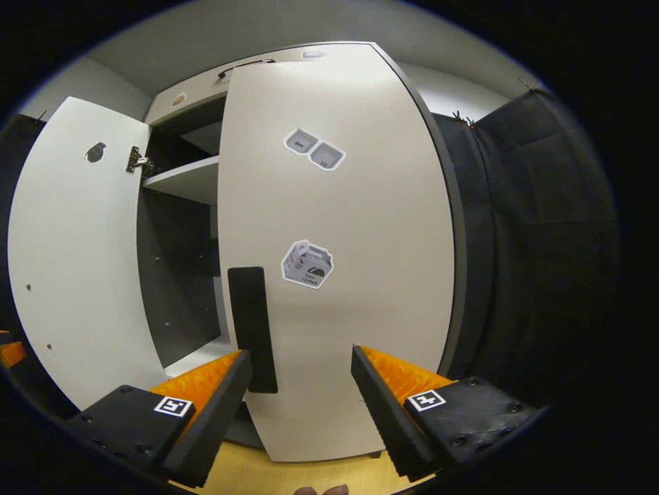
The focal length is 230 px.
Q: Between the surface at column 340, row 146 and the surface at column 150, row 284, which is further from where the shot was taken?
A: The surface at column 150, row 284
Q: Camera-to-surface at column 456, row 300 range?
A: ~22.3 cm
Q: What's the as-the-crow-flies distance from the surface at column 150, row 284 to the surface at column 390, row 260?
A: ~41.2 cm
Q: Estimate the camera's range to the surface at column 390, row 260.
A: ~22.4 cm
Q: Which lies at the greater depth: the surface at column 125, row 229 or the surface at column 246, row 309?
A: The surface at column 125, row 229
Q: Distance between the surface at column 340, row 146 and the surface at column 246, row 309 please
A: ~22.7 cm
